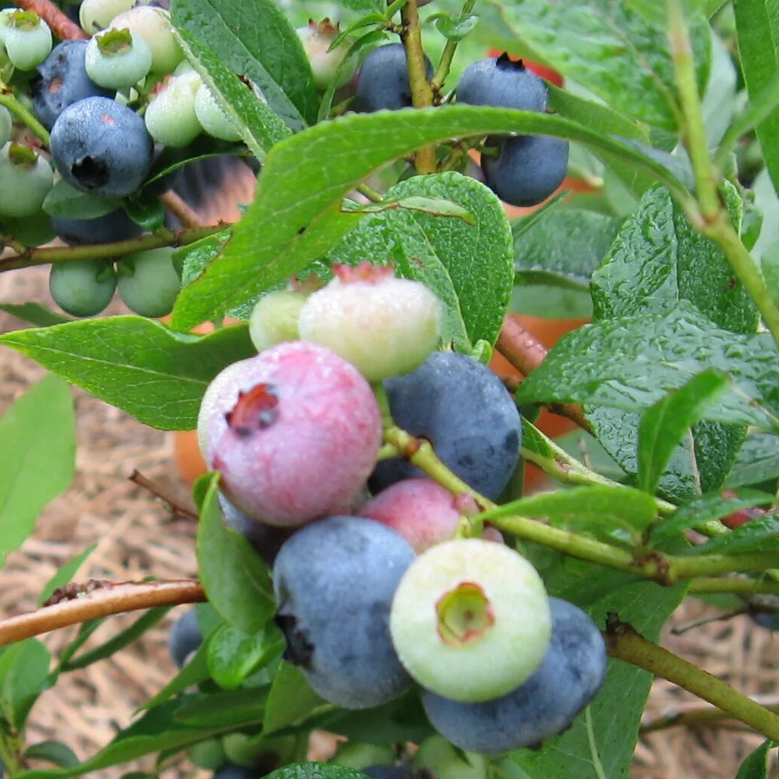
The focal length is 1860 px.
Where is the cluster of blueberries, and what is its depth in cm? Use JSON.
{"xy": [393, 518], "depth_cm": 15.3}
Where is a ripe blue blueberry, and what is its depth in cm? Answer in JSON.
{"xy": [341, 607], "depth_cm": 14.7}
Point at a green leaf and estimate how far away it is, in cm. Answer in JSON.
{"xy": [325, 189], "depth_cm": 14.7}
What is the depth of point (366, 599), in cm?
14.7
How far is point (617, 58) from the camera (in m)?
0.147
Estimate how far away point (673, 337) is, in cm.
17.2
